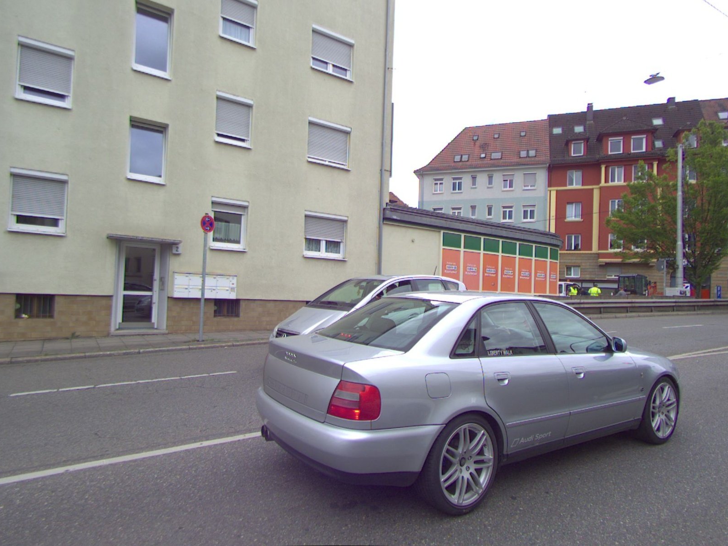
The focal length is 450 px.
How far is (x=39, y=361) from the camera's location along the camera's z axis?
7.94m

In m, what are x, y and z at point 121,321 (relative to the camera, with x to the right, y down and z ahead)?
(-6.30, 1.20, 11.32)

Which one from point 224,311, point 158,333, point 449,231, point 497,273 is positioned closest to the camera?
point 158,333

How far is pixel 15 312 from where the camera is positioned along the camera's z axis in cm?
981

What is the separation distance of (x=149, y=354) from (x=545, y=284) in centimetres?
1831

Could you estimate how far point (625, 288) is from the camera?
82.7 ft

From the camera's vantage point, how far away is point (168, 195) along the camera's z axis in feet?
38.2

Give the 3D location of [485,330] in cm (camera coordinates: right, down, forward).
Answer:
(120, 55, 451)

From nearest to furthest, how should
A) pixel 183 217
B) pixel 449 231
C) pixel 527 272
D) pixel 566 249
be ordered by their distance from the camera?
1. pixel 183 217
2. pixel 449 231
3. pixel 527 272
4. pixel 566 249

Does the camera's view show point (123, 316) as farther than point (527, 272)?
No

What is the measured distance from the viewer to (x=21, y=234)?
9.78 metres

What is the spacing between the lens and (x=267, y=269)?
1330cm

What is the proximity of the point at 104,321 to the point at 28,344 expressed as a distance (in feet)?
6.23

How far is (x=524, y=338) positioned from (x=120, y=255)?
13.0 metres

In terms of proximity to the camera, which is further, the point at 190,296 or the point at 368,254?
the point at 368,254

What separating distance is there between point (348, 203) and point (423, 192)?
4008cm

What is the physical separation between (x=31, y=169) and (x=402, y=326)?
1083cm

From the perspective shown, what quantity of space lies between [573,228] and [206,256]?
45.2 m

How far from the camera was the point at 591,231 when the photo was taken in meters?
48.1

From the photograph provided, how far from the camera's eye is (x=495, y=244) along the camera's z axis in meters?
19.4

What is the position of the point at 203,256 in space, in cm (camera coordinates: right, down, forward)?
(-446, -45, 1221)

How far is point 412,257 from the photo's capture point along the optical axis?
16757 mm

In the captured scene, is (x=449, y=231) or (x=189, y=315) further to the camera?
(x=449, y=231)
